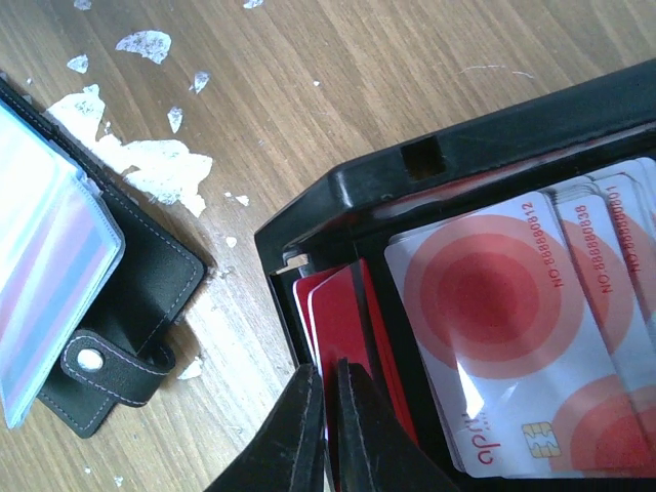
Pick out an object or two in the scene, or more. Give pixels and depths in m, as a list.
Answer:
- red card [333,308]: 0.097 m

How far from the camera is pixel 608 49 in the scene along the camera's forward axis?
0.436 feet

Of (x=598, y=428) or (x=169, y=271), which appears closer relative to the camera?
(x=598, y=428)

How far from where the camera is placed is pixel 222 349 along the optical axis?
0.169 meters

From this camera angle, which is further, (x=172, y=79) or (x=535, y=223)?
(x=172, y=79)

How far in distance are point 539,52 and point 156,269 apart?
0.549ft

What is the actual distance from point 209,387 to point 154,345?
1.19 inches

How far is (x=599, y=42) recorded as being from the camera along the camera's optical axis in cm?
13.3

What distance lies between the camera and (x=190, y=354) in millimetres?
173

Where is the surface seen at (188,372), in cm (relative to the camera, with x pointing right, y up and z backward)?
(-6.1, -5.4, -17.3)

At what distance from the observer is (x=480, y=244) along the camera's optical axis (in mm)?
128

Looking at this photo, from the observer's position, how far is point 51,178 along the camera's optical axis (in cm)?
17.7

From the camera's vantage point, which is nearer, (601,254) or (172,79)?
(601,254)

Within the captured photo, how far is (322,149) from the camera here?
0.156 m

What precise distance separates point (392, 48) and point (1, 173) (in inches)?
7.03

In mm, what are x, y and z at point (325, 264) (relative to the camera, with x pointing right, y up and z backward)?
(-1, -5, -118)

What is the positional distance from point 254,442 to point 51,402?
0.176 m

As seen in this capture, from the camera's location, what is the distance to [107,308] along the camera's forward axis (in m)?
0.174
